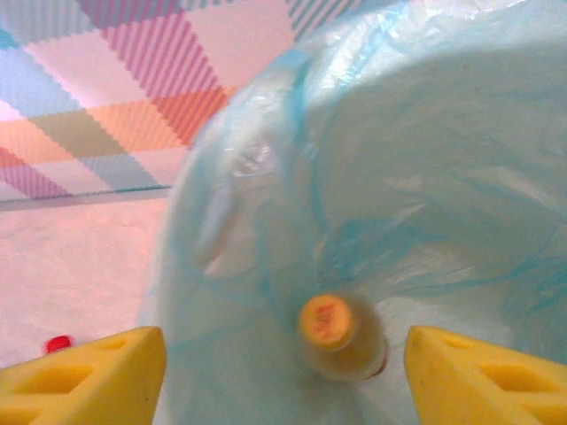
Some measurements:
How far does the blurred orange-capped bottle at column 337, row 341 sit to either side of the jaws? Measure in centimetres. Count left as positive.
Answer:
-3.1
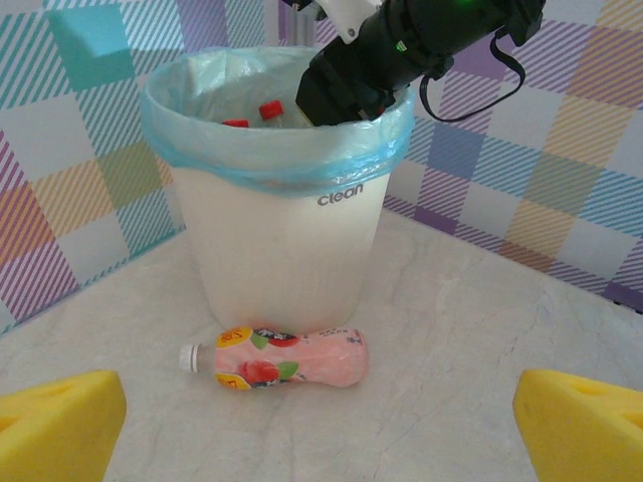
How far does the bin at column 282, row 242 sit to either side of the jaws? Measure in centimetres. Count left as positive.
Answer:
3.3
